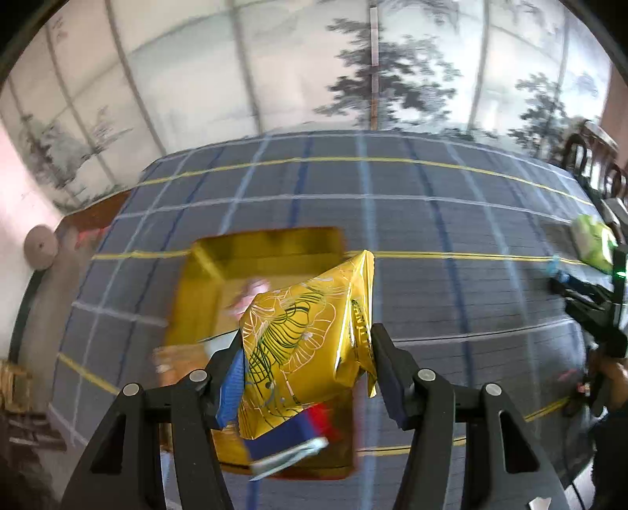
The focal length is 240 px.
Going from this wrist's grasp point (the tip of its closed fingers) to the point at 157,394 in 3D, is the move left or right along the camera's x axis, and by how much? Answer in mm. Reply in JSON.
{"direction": "left", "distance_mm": 55}

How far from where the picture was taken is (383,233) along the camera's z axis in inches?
11.88

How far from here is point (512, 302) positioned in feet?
0.738

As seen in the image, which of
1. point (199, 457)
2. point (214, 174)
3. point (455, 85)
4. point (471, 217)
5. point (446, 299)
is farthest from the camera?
point (455, 85)

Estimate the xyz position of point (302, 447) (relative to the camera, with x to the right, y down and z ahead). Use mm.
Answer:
(-7, 125, 133)

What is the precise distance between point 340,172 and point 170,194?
1.099 ft

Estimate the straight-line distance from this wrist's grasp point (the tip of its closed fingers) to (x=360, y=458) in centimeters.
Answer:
14.7

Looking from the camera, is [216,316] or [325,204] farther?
[325,204]

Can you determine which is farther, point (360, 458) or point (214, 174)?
point (214, 174)

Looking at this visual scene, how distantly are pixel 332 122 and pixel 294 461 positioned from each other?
1.035m

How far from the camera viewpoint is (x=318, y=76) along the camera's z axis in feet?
2.285

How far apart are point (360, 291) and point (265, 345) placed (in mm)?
49

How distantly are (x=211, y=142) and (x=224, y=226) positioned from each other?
33.40 inches

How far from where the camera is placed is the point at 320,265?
28.0 centimetres

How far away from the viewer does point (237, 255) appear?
0.945 ft

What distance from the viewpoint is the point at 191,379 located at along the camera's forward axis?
7.0cm

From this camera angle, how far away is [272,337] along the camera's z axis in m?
0.100

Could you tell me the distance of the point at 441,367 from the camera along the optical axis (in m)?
0.201

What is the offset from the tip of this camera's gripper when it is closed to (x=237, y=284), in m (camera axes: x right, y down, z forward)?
(-0.090, -0.014, 0.148)

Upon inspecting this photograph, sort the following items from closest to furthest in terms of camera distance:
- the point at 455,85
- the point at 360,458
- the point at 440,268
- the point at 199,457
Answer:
the point at 199,457
the point at 360,458
the point at 440,268
the point at 455,85

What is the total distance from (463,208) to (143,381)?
1.655 feet

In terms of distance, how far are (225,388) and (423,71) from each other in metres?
1.061

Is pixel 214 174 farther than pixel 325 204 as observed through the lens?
Yes

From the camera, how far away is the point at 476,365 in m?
0.194

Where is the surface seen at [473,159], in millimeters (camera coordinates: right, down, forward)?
(345, -231, 398)

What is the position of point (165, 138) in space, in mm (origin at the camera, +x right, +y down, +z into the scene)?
(-691, -600, 856)

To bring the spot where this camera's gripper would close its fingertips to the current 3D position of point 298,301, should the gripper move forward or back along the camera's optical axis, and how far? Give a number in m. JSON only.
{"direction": "back", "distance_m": 0.021}
